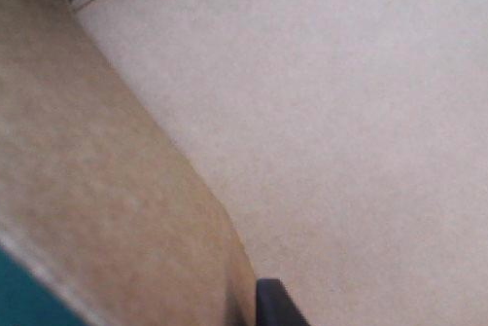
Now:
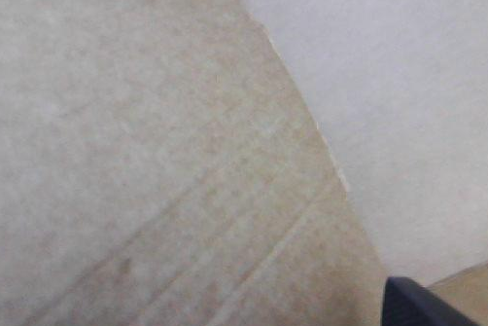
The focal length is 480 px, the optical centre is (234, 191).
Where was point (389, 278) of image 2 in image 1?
on the gripper
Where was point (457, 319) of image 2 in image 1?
on the gripper
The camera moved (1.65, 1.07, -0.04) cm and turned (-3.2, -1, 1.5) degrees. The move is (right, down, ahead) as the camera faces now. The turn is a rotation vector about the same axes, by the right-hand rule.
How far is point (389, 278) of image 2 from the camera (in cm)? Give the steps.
Match in image 1: it moves with the camera, so can't triangulate
Estimated depth ≈ 11.6 cm
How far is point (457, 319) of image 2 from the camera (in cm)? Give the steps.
Match in image 1: it moves with the camera, so can't triangulate
Estimated depth ≈ 9.4 cm
